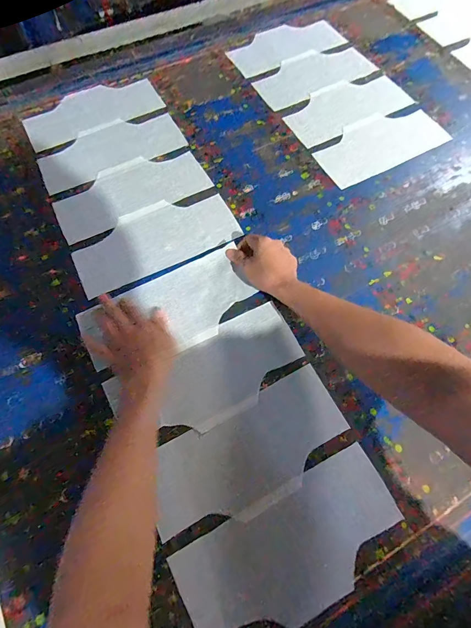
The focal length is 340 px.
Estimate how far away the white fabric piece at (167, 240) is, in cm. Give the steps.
Endpoints: (77, 273), (230, 209)
True span ≈ 29.8 cm
Span in pixels = √((230 - 77)² + (273 - 209)²) = 166 px
Distance = focal length × true span / span in pixels = 340 × 29.8 / 166 = 61.0 cm
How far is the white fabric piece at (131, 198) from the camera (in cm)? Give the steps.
Endpoints: (58, 223), (199, 163)
True span ≈ 29.6 cm
Span in pixels = √((199 - 58)² + (223 - 163)²) = 153 px
Distance = focal length × true span / span in pixels = 340 × 29.6 / 153 = 65.8 cm
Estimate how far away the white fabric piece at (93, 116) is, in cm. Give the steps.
Endpoints: (26, 133), (153, 87)
True span ≈ 29.4 cm
Span in pixels = √((153 - 26)² + (133 - 87)²) = 135 px
Distance = focal length × true span / span in pixels = 340 × 29.4 / 135 = 74.0 cm
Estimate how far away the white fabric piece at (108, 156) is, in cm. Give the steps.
Endpoints: (42, 175), (176, 125)
True span ≈ 29.4 cm
Span in pixels = √((176 - 42)² + (175 - 125)²) = 143 px
Distance = focal length × true span / span in pixels = 340 × 29.4 / 143 = 69.9 cm
